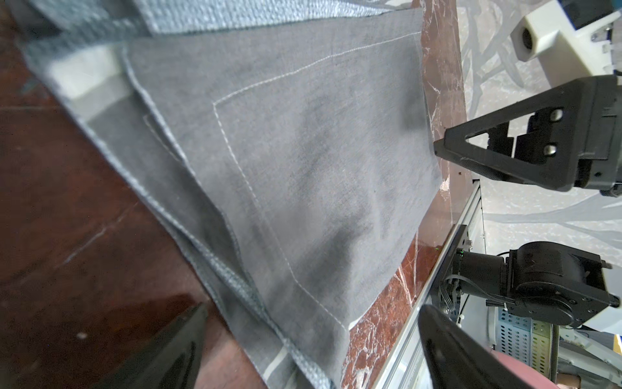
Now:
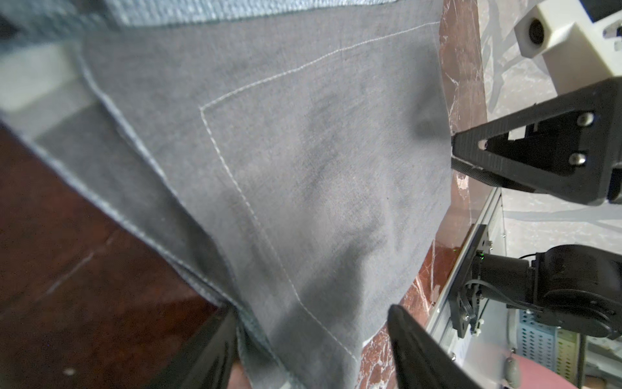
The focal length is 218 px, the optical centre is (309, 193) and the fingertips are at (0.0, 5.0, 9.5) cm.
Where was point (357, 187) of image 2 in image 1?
[346, 179]
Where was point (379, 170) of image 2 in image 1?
[366, 165]
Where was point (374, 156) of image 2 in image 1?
[362, 152]
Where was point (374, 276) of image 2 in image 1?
[362, 258]
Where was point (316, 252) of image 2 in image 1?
[309, 235]
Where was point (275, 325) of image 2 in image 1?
[273, 297]
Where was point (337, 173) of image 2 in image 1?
[329, 166]
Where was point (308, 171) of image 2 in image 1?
[302, 164]
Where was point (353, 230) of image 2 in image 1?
[342, 218]
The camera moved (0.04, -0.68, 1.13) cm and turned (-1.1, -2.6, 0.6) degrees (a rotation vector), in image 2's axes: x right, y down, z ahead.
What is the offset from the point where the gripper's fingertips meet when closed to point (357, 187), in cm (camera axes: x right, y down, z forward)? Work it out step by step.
In image 1: (346, 179)
Lens distortion: small, but non-square pixels can throw off triangulation
Depth by eye ~ 12.0 cm
Right of the camera = (x - centre x) * depth / focal length = (357 - 309) * 12.0 / 218 = 2.6 cm
Down from the camera = (y - centre y) * depth / focal length = (187 - 193) * 12.0 / 218 = -0.3 cm
Offset = (right, down, depth) - fingertips = (2.6, -0.3, 12.0) - (0.0, 5.0, 9.5) = (2.6, -5.3, 2.5) cm
Is that point where the fingertips would close? no
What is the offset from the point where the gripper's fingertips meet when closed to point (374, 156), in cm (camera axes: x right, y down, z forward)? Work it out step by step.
In image 1: (362, 152)
Lens distortion: small
Corrected for the turn = (362, 152) rotated by (1.1, 2.6, -0.6) degrees = (372, 147)
Disparity in y = 147 - 156 = -9 px, too small to triangulate
Depth by eye ~ 13.1 cm
Right of the camera = (x - centre x) * depth / focal length = (374 - 309) * 13.1 / 218 = 3.9 cm
Down from the camera = (y - centre y) * depth / focal length = (156 - 193) * 13.1 / 218 = -2.2 cm
Offset = (right, down, depth) - fingertips = (3.9, -2.2, 13.1) - (0.0, 5.0, 9.5) = (3.9, -7.2, 3.6) cm
Is that point where the fingertips would close? no
